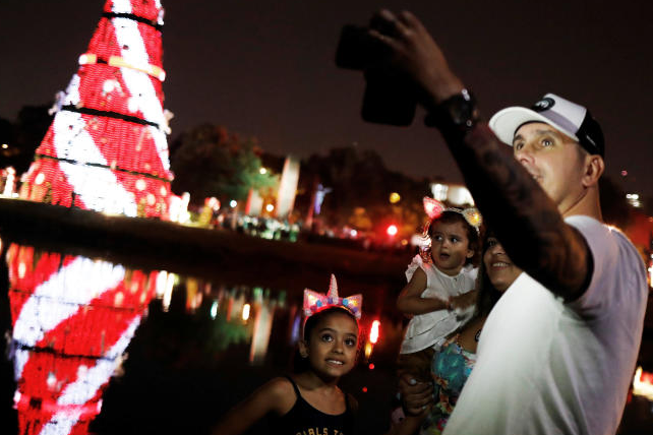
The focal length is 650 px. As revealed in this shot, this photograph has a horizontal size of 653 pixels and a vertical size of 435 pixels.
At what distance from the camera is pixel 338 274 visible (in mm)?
26093

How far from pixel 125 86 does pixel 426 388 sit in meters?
26.4

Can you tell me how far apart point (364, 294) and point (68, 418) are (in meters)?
16.9

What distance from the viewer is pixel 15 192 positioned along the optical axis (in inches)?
1444

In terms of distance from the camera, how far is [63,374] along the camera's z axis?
654cm

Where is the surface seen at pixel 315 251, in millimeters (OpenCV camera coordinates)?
(-404, 1370, 26535)

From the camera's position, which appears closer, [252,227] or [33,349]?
[33,349]

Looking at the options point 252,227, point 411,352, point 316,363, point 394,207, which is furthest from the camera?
point 394,207

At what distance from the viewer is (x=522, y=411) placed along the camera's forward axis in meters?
1.76

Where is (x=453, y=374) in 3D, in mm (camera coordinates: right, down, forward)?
(636, 786, 3259)

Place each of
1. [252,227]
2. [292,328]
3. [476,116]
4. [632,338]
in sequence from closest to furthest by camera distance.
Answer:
1. [476,116]
2. [632,338]
3. [292,328]
4. [252,227]

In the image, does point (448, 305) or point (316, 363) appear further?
point (448, 305)

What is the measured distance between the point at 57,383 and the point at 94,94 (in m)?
23.3

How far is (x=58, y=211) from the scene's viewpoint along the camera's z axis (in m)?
25.3

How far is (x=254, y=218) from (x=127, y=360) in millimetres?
36839

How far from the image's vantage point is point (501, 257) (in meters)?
3.04

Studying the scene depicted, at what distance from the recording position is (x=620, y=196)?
35975mm

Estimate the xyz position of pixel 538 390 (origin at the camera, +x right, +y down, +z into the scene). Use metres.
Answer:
(0.57, 0.47, 1.74)

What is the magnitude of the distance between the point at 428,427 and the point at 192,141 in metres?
53.8

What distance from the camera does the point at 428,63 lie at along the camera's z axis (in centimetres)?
142

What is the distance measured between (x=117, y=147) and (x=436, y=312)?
2564 cm

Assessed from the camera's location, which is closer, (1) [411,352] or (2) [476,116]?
(2) [476,116]

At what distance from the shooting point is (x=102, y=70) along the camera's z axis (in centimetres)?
2738
